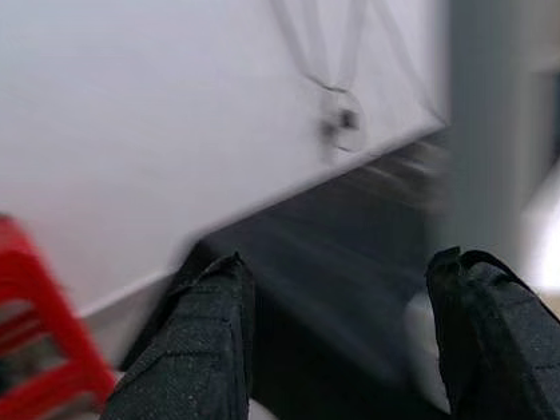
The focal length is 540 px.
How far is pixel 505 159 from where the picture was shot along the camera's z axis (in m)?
0.220

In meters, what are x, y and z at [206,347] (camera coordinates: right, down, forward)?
(-0.010, 0.018, 0.072)

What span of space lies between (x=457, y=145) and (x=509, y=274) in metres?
0.155

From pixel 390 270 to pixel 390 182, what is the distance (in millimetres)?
140

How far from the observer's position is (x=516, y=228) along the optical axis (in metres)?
0.233

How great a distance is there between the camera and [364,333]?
31.4 cm

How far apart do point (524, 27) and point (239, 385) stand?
0.576ft

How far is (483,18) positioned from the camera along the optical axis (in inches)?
7.80

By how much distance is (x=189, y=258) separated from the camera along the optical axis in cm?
43.4

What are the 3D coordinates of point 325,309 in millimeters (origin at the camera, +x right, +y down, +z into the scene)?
(28, 61, 338)

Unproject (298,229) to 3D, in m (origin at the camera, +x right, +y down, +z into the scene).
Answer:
(0.015, 0.015, 0.435)

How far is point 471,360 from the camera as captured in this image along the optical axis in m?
0.079

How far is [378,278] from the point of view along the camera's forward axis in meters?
0.356

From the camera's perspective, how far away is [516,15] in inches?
7.62

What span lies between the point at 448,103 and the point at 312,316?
6.39 inches

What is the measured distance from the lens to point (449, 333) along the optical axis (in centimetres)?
8.8

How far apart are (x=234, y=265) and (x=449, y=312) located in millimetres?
37

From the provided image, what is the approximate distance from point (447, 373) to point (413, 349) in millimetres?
217
